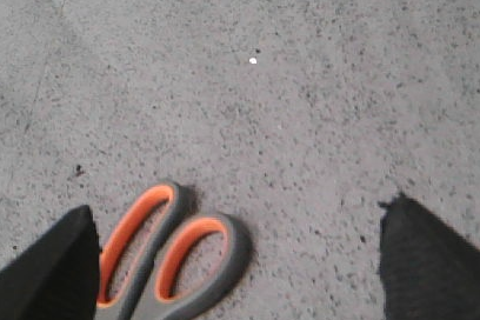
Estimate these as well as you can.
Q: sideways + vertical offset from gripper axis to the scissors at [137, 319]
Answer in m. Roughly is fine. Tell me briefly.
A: Shift 0.05 m to the left and 0.12 m down.
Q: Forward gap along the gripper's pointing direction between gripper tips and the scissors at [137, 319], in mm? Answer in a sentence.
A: The axial distance from the jaws to the scissors at [137, 319] is 107 mm.
